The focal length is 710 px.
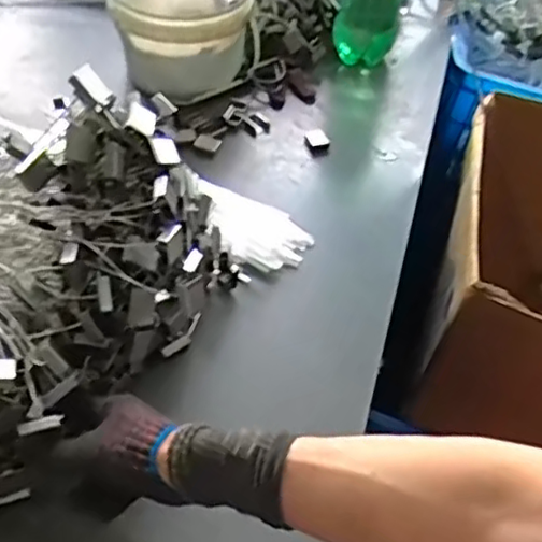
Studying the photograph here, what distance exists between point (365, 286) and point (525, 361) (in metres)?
0.225

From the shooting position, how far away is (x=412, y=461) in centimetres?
44.1

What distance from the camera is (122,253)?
65.6 centimetres

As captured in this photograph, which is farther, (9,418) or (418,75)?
(418,75)

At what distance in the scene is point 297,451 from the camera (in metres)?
0.491

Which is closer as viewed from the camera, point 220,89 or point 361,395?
point 361,395

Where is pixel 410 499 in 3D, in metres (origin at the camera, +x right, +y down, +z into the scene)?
(0.086, 0.141, 0.429)

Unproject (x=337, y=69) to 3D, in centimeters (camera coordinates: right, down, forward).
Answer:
(11.9, -35.9, 126.9)

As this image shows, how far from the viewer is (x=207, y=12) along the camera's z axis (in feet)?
4.092

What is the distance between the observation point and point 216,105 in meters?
1.118

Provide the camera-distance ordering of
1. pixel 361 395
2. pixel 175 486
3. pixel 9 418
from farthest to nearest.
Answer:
pixel 361 395 > pixel 9 418 > pixel 175 486

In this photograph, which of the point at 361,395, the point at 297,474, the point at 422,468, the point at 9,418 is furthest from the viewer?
the point at 361,395

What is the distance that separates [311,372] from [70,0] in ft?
3.227

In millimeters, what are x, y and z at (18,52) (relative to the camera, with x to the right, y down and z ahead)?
(-456, -395, 1320)

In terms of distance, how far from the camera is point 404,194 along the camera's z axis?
104.4cm

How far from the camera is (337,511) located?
1.494 ft

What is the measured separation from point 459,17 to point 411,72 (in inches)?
11.83

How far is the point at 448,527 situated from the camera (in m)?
0.417

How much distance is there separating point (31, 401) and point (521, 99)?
90.9 cm

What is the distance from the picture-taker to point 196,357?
812 mm

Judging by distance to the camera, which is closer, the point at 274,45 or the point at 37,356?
the point at 37,356

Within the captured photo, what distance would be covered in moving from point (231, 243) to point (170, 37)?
0.379m

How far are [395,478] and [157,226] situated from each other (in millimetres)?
343
